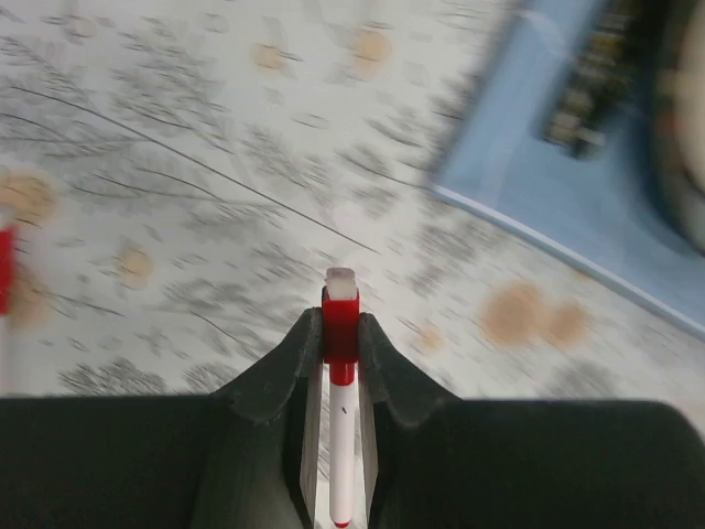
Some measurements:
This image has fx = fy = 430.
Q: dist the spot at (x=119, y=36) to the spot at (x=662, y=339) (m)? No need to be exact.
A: approximately 0.34 metres
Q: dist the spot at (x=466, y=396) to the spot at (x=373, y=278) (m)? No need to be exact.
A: approximately 0.10 metres
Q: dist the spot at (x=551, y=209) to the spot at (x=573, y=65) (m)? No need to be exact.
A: approximately 0.07 metres
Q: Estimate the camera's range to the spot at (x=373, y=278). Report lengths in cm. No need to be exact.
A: approximately 21 centimetres
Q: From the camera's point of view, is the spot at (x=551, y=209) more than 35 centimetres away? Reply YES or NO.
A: NO
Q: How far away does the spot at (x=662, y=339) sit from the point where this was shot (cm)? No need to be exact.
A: approximately 28 centimetres
